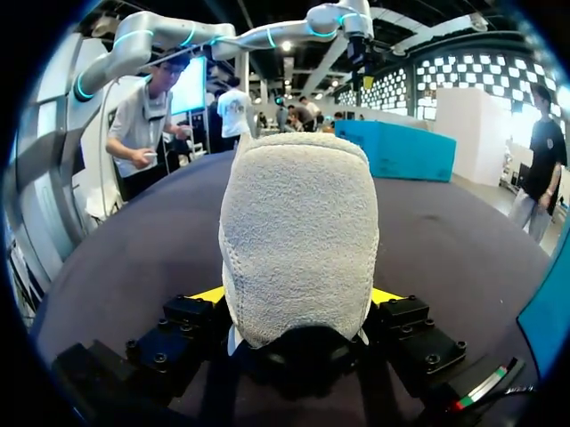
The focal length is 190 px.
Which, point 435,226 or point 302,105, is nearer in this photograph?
point 435,226

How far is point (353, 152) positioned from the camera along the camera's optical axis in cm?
7.4

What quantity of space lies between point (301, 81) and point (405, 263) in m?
7.903

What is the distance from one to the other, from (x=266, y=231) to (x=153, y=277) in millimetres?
171

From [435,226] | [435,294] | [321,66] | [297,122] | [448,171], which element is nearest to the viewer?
[435,294]

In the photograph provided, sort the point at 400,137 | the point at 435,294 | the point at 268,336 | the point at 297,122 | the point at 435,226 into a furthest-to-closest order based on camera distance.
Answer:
the point at 297,122, the point at 400,137, the point at 435,226, the point at 435,294, the point at 268,336

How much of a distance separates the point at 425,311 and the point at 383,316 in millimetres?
21

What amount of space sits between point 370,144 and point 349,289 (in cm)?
44.7

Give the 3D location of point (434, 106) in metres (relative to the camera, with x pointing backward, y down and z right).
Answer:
(-3.717, -3.356, 4.086)

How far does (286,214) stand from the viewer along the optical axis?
6.7cm

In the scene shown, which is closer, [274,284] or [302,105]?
[274,284]

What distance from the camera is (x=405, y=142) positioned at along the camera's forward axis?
376 mm

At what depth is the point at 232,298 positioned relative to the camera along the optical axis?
7.1 centimetres

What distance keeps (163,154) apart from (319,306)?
3461 millimetres

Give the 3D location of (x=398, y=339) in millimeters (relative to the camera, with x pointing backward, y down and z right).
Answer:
(-54, 48, 40)

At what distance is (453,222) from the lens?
0.231m

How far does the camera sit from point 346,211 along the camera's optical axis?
68 millimetres

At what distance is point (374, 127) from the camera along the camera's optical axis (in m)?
0.384

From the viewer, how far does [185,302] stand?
73 millimetres

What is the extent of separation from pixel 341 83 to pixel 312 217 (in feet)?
26.690

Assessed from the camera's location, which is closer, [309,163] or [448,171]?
[309,163]

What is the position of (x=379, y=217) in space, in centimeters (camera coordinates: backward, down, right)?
(-25.3, -0.1, 11.9)

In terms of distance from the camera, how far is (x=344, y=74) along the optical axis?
5577 mm
